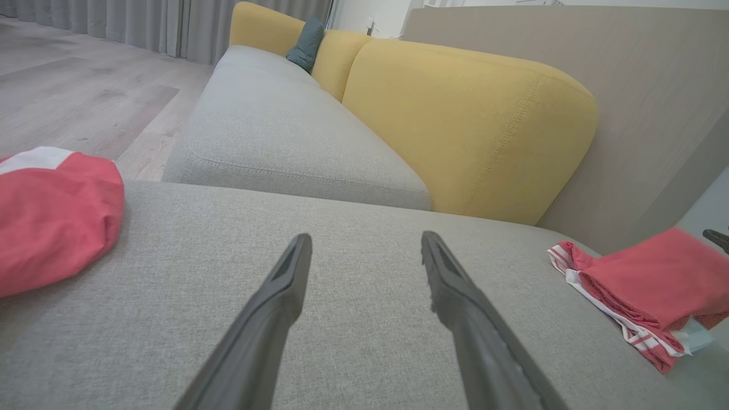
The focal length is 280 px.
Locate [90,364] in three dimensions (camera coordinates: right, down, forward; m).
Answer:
(-0.141, 0.076, 0.135)

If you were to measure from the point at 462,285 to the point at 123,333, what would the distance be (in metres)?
0.186

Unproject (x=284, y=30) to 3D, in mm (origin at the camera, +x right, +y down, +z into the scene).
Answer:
(-656, -1537, 2246)

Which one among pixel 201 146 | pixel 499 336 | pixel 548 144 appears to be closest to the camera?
pixel 499 336

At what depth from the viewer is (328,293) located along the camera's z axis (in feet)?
0.733

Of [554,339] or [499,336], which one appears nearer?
[499,336]

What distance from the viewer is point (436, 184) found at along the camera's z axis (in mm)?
739

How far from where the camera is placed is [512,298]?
0.294 metres

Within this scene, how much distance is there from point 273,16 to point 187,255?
268.5 centimetres

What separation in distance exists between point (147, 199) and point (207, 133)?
294 mm

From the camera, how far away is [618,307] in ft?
1.106

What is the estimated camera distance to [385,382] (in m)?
0.175

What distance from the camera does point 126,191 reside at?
0.885ft

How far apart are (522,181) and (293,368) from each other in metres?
0.664

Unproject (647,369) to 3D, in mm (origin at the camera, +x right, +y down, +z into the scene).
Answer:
(296, 159, 272)

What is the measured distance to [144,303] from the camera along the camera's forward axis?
17.1 cm

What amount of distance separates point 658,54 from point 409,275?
0.822m

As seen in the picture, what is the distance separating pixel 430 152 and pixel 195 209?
25.00 inches

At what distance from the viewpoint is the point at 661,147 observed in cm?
58.1

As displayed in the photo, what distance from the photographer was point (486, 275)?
1.047 feet

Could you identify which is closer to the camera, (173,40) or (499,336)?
(499,336)

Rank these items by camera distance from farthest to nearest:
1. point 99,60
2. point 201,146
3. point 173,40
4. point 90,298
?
point 173,40 > point 99,60 > point 201,146 > point 90,298

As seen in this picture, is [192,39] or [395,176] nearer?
[395,176]
